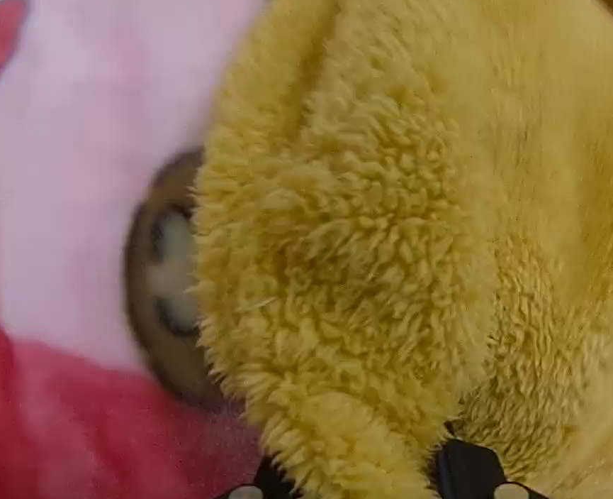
Would you say the mustard-yellow fleece garment @ x=533, y=176 or the spot at x=506, y=485 is farther from the camera?
the mustard-yellow fleece garment @ x=533, y=176
Would you say the spot at x=609, y=62 or the spot at x=172, y=167 is farther from the camera?
the spot at x=609, y=62
Would you say the spot at x=570, y=480 or the spot at x=20, y=248 is farther from the camera?
the spot at x=20, y=248
Would you say the spot at x=96, y=402 or the spot at x=315, y=435 is farther from the camera?
the spot at x=96, y=402
